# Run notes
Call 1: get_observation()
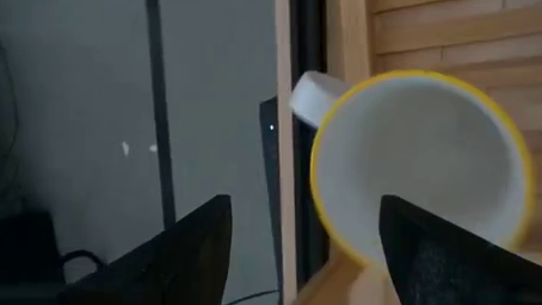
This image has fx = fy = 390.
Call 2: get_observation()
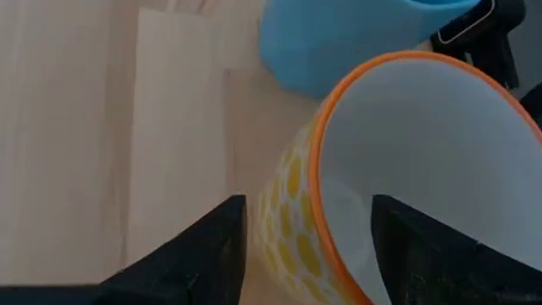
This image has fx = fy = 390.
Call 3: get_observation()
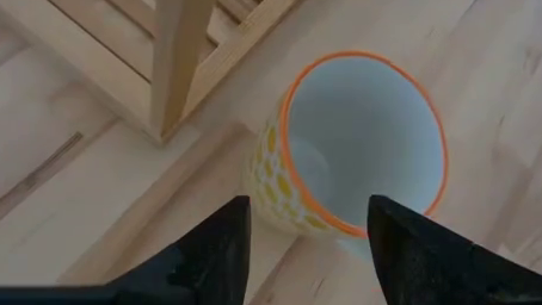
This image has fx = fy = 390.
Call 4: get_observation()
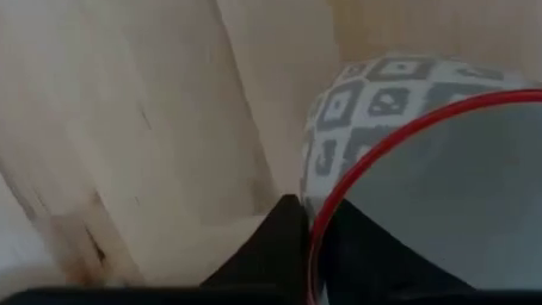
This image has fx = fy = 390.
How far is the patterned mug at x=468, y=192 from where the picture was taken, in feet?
0.5 feet
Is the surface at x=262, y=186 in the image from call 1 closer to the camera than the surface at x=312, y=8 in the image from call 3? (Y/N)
N
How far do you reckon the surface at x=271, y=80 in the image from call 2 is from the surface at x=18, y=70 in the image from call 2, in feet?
0.4 feet
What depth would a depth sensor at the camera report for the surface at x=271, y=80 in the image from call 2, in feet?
0.7 feet
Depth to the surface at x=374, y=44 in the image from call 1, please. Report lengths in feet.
0.8 feet
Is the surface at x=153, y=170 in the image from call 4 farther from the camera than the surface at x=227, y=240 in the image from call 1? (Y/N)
Y
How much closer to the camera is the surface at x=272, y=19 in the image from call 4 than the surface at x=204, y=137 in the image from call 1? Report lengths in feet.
3.8 feet
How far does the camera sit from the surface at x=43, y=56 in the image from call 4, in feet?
0.6 feet
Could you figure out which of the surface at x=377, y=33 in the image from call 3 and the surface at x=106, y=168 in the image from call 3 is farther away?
The surface at x=377, y=33 in the image from call 3
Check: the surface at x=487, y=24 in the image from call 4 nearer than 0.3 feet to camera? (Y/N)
N
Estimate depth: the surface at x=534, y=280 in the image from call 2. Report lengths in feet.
0.2 feet
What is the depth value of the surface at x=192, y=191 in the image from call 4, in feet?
0.7 feet
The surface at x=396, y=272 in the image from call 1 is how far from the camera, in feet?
0.3 feet
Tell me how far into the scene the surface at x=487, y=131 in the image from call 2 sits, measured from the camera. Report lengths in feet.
0.4 feet
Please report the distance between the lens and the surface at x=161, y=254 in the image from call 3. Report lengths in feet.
0.2 feet
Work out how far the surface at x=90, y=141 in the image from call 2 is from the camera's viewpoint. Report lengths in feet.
0.6 feet
